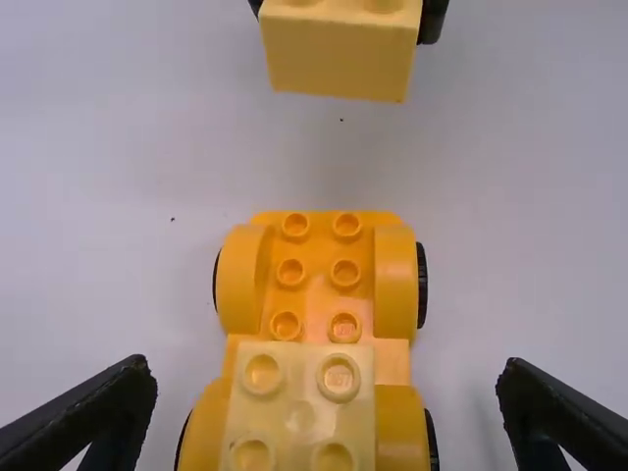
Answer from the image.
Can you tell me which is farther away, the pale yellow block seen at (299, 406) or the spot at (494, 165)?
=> The spot at (494, 165) is deeper.
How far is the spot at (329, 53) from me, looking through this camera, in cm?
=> Close to 8.0 cm.
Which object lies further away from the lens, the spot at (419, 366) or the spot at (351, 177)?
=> It would be the spot at (351, 177).
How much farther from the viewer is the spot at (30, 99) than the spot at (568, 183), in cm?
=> The spot at (30, 99) sits 5.3 cm further back.
